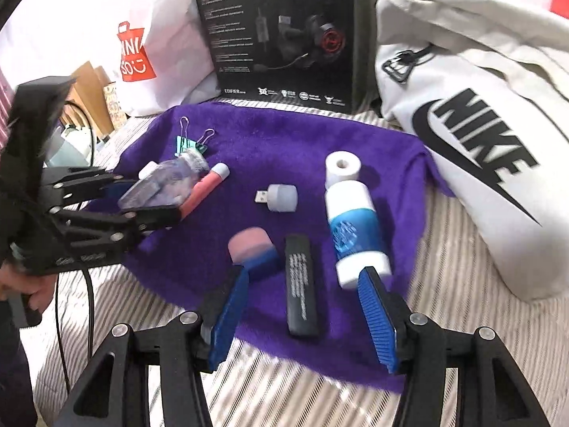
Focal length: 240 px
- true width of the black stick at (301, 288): 20 millimeters
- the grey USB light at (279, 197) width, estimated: 23 millimeters
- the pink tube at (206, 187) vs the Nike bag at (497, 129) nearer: the Nike bag
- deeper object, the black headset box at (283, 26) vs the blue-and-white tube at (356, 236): the black headset box
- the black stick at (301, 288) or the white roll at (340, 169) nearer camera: the black stick
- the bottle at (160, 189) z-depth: 171 millimeters
